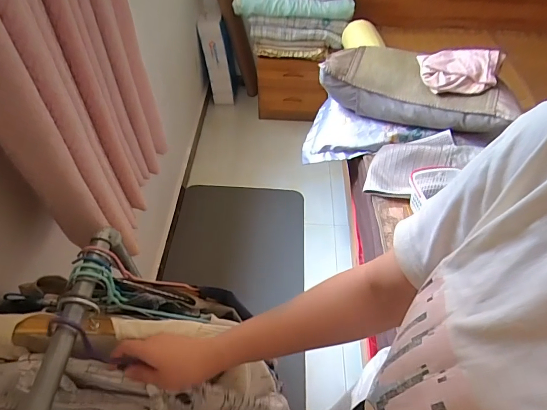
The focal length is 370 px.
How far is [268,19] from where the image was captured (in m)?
1.713

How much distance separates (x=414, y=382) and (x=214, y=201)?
1.607 m

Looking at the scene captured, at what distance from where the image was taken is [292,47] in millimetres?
1829

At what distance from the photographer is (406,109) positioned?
3.998 feet

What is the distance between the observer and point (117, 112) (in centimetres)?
69.2

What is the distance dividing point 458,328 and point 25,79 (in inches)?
20.02

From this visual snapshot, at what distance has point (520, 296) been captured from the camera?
0.767ft

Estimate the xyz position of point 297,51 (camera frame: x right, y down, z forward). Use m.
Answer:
(0.121, -0.770, 1.855)

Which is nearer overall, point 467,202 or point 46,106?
point 467,202

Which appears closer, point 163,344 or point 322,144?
point 163,344

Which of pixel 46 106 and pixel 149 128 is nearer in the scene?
pixel 46 106

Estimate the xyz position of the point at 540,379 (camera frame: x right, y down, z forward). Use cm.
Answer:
(15.6, 10.2, 21.6)

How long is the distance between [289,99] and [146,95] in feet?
4.368

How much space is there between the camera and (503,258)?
0.255 meters

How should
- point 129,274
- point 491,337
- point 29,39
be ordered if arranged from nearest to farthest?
point 491,337, point 29,39, point 129,274

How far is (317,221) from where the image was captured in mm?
1785

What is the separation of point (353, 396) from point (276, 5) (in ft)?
5.441

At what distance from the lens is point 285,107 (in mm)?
2080

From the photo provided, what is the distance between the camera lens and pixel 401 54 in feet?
4.313

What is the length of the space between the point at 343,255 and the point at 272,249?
35.1 centimetres

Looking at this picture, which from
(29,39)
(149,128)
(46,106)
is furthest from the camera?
(149,128)

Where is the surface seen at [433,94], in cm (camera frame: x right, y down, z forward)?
(50.6, -35.0, 117.1)

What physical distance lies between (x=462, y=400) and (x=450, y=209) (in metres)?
0.147
